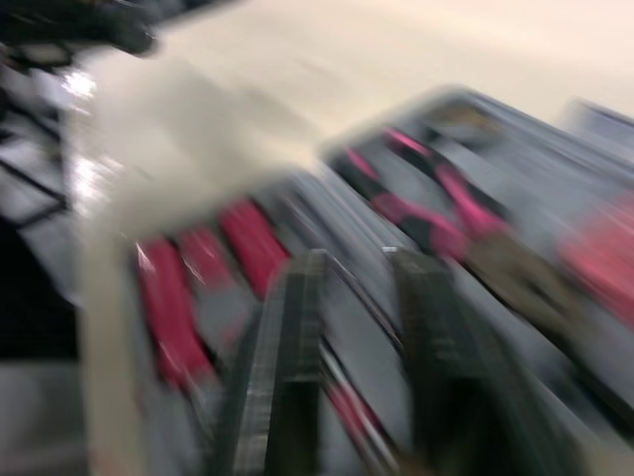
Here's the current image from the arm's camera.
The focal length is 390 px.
- farther item, the spot at (538,279) vs the spot at (346,279): spot at (346,279)
- the spot at (608,373) vs the spot at (435,213) nearer: spot at (608,373)
- closer one (the spot at (556,325), the spot at (82,182)): spot at (556,325)
- estimated depth of the spot at (260,248) (mm): 201
- Distance (the spot at (346,279), the spot at (260,248)) (mm): 50
